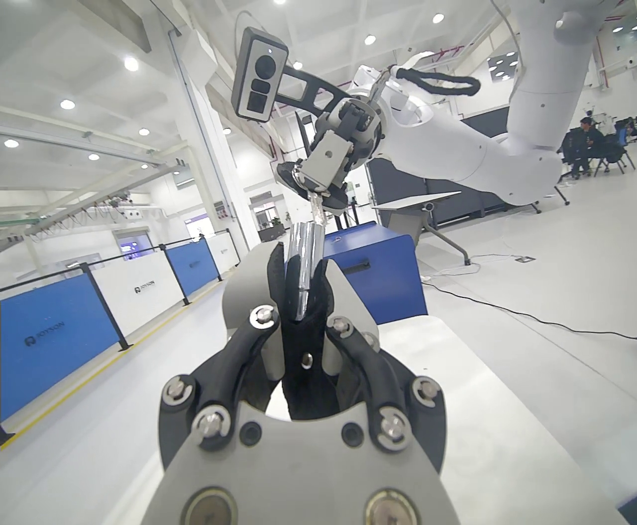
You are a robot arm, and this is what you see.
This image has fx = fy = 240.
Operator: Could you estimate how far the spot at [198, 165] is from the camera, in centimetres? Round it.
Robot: 511
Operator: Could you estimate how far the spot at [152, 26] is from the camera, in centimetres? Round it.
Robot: 334
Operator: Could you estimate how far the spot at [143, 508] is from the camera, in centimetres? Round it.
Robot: 30
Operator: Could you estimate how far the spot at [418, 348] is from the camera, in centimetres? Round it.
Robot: 52
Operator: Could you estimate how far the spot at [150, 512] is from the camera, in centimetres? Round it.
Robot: 4
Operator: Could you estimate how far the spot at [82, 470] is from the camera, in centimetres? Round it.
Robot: 118
